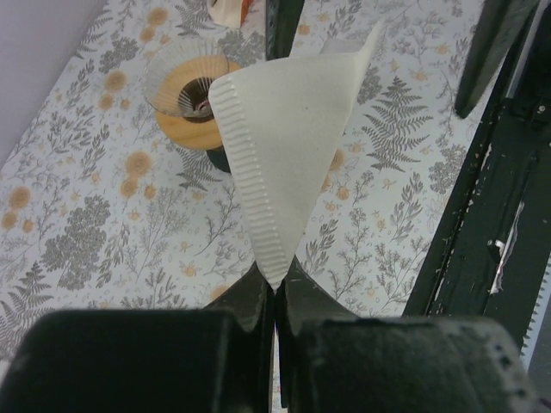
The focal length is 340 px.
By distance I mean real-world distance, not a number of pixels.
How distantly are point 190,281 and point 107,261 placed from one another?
0.469ft

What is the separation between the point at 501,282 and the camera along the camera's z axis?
43.7cm

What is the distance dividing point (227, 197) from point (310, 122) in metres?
0.428

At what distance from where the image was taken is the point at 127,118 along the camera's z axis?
0.580 m

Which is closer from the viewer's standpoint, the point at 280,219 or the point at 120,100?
the point at 280,219

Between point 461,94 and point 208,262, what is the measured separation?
43.7 centimetres

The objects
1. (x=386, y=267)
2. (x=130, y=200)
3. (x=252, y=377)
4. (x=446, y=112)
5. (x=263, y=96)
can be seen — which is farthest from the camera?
(x=130, y=200)

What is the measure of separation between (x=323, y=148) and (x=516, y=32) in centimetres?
7.4

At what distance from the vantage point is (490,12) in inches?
4.35

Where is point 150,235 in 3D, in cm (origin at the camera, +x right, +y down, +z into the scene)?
(-20.4, 4.4, 52.6)

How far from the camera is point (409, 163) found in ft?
1.622

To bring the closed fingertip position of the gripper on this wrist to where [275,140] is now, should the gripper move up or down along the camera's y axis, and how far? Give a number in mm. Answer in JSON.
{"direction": "up", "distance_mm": 40}

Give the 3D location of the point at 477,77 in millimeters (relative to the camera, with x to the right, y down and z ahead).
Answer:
(67, -44, 114)

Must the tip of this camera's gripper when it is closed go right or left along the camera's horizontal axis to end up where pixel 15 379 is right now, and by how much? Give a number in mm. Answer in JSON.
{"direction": "left", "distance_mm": 22}

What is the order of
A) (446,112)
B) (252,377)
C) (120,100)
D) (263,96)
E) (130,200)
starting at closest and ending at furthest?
(252,377)
(263,96)
(446,112)
(130,200)
(120,100)

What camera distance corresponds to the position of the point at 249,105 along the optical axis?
0.100m

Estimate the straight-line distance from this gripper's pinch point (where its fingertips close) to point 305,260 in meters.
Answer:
0.341

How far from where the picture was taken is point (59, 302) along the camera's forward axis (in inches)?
20.53

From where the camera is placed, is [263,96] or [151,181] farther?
[151,181]

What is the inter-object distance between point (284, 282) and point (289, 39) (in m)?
0.097

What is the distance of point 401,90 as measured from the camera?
52.1cm

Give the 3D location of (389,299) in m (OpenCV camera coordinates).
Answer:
(0.148, 0.125, 0.456)

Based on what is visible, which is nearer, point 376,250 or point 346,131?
point 376,250

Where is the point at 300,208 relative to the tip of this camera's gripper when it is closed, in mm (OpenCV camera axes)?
(8, -19, -43)

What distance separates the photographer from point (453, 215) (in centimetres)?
47.1

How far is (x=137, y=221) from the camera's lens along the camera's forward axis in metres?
0.534

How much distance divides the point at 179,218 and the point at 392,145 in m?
0.343
